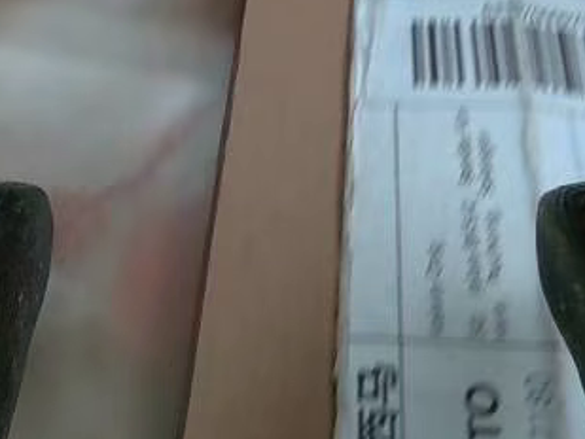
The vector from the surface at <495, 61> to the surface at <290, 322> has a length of 6 centimeters.
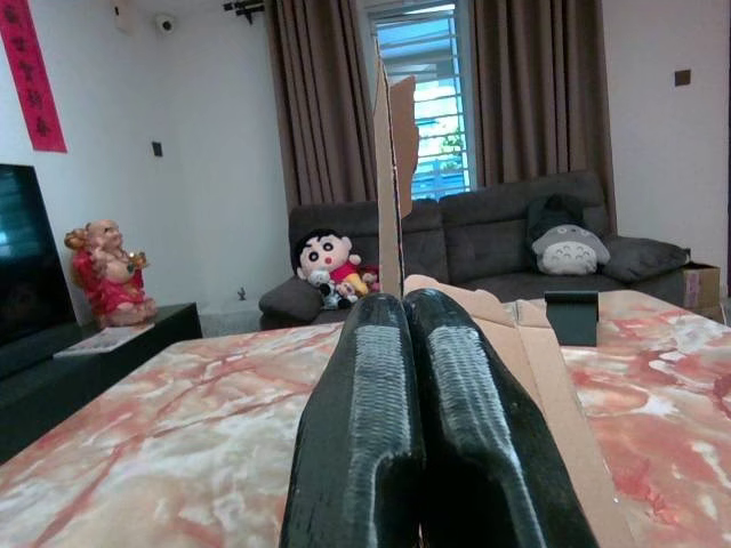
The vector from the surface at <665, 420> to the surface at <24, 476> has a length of 61 centimeters.
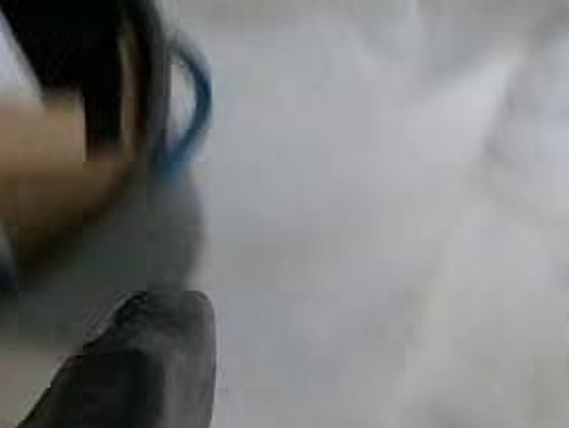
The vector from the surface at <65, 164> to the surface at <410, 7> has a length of 43 centimeters.
